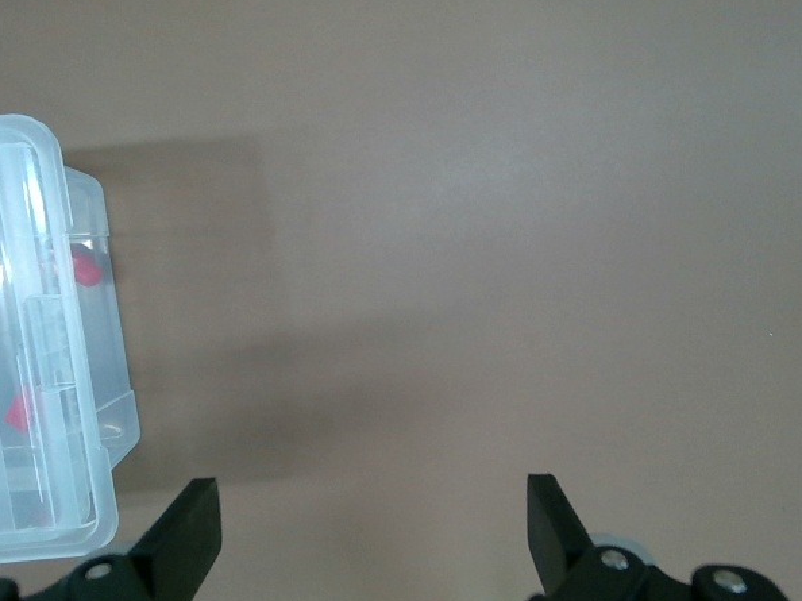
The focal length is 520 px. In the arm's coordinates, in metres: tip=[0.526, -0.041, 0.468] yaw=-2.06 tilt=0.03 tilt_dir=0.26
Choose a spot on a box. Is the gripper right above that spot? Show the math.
Box: at (56, 415)
Spot straight below the gripper: (404, 309)
Offset right in the image ≈ -0.318 m
Offset up in the image ≈ -0.077 m
Image right, in the arm's axes = (cos(yaw), sin(yaw)) = (cos(-2.06), sin(-2.06)) = (-0.470, -0.883)
Image up, in the arm's axes = (-sin(yaw), cos(yaw)) = (0.883, -0.470)
Move = offset right × image right + offset up × image up = -0.318 × (-0.470, -0.883) + (-0.077) × (0.883, -0.470) = (0.081, 0.317) m
Goal = tip + move = (0.526, -0.041) + (0.081, 0.317) = (0.607, 0.276) m
Distance to move = √(0.081² + 0.317²) = 0.327 m
Lined up (within 0.02 m)? 0.327 ≥ 0.02, so no
